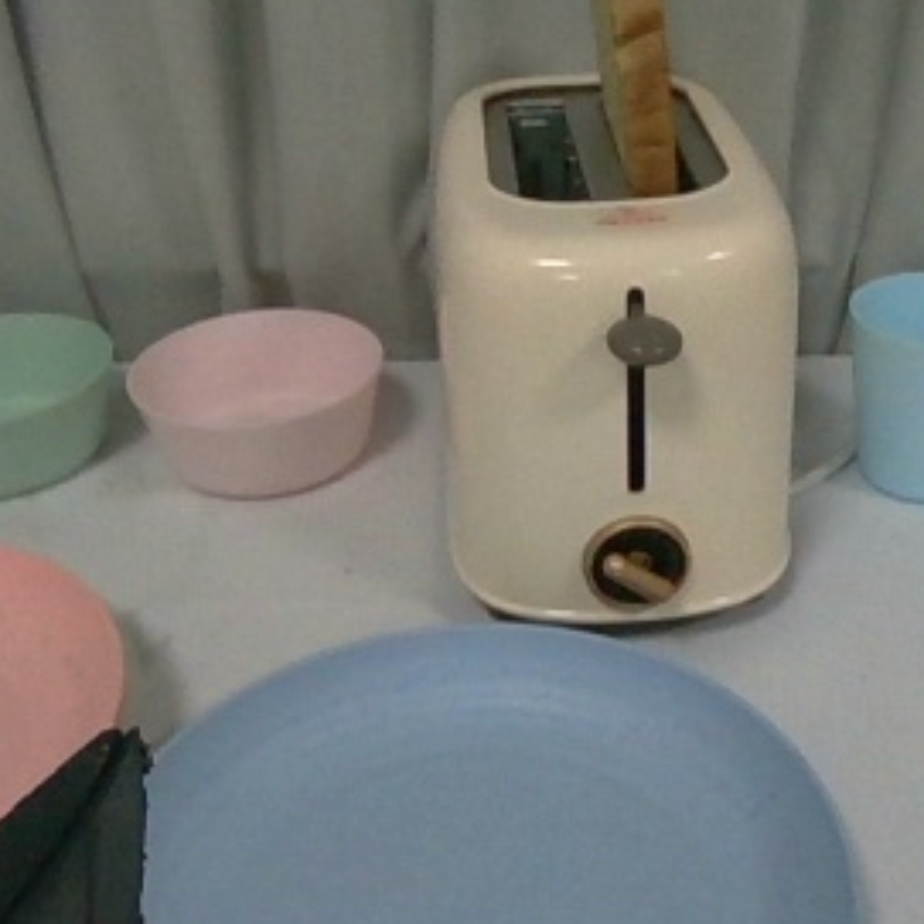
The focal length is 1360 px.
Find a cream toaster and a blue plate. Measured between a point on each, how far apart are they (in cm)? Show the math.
Cream toaster: pixel (615, 329), depth: about 44.2 cm
Blue plate: pixel (502, 908), depth: about 40.5 cm
Gap in the image plane: about 17.9 cm
Depth gap = 44.2 - 40.5 = 3.7 cm
Distance = sqrt(gap in the image plane^2 + depth gap^2) = sqrt(17.9^2 + 3.7^2) = 18.3 cm
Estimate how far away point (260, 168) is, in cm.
65.5
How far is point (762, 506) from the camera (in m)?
0.504
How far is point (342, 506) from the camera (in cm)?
61.0
